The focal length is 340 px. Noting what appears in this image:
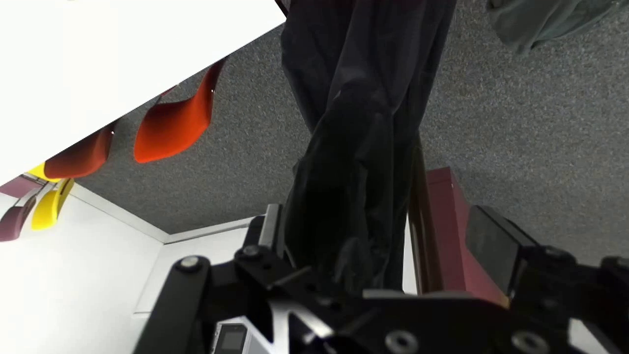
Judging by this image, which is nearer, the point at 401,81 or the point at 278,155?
the point at 401,81

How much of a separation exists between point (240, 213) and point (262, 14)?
8.356 feet

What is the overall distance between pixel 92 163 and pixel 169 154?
39.0 centimetres

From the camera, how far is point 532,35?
868 mm

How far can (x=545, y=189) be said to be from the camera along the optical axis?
225.3 cm

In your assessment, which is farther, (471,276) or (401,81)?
(471,276)

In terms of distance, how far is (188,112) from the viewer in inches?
45.89

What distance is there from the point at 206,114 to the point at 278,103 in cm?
94.2

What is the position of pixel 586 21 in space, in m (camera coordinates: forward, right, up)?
(0.813, 0.671, 0.374)

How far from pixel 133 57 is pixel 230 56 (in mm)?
906

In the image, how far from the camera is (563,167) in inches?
81.00

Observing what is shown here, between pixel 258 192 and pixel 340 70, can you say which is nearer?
pixel 340 70

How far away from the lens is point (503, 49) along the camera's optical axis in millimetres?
1514

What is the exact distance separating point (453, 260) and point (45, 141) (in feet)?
6.409

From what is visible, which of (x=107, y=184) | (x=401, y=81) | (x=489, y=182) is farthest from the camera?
(x=107, y=184)

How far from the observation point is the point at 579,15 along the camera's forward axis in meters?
0.811

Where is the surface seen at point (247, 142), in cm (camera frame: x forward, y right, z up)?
(228.3, -42.1, 23.2)

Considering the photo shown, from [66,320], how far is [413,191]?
341.6cm

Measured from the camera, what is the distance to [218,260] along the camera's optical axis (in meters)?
2.993

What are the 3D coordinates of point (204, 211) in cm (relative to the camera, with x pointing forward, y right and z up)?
(320.2, -100.2, -33.4)

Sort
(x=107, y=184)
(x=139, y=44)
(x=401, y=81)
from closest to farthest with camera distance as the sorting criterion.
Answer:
(x=401, y=81), (x=139, y=44), (x=107, y=184)

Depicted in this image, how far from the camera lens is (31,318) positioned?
2679 mm

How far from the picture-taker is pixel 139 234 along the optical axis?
11.514ft
